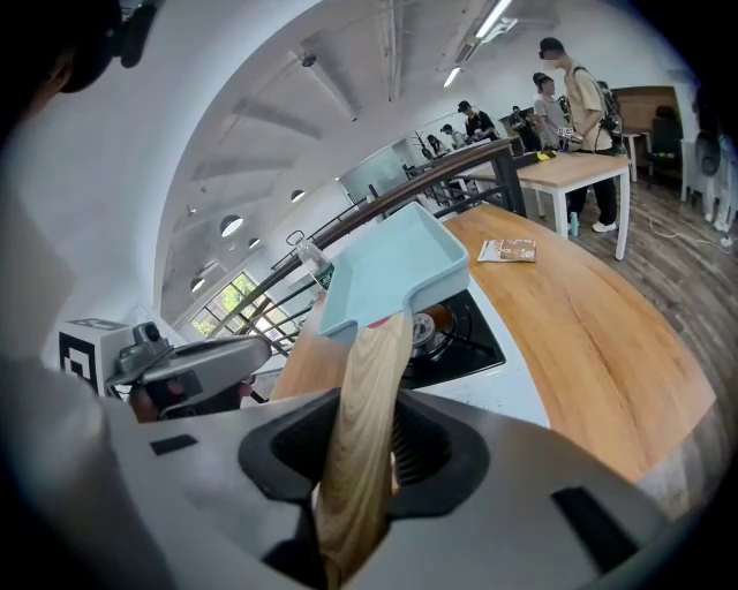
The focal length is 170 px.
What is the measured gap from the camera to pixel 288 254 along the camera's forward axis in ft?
20.322

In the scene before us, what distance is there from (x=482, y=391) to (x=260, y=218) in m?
6.965

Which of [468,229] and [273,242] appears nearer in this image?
[468,229]

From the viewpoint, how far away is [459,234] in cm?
60.4

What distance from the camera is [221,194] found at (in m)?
3.083

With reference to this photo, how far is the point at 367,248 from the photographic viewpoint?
0.841ft

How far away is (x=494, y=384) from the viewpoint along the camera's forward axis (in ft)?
0.524

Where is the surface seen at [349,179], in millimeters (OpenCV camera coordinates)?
(-724, -4364, 5583)

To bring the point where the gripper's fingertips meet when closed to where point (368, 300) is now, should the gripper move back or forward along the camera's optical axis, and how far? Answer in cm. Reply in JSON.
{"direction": "forward", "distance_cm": 8.8}

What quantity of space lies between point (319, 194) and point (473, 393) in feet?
22.820

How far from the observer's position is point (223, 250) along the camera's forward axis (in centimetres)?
446.7

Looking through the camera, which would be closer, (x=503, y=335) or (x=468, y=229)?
(x=503, y=335)

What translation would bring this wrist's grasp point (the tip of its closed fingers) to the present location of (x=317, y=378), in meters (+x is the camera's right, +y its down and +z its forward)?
(-0.140, 0.170, 0.349)

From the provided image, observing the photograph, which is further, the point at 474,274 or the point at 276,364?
the point at 276,364

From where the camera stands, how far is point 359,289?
0.713ft

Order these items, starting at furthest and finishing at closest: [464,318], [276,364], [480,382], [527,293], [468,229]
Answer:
1. [276,364]
2. [468,229]
3. [527,293]
4. [464,318]
5. [480,382]

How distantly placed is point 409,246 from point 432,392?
0.614ft

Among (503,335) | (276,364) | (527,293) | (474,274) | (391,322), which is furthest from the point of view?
(276,364)

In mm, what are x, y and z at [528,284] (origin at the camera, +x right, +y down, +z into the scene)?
(339, -33, 297)

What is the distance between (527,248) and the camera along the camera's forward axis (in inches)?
13.45

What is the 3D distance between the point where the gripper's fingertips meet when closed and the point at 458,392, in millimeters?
142

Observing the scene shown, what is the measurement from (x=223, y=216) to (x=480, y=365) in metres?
6.006

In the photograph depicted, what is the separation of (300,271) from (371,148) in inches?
191.24

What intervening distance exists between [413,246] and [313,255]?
0.479 meters

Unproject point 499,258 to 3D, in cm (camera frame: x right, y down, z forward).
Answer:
(33.4, -10.5, 38.3)

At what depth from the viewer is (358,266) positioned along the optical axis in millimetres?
260

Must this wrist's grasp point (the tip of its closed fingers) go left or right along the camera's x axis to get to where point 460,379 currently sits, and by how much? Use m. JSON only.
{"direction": "right", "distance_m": 0.117}
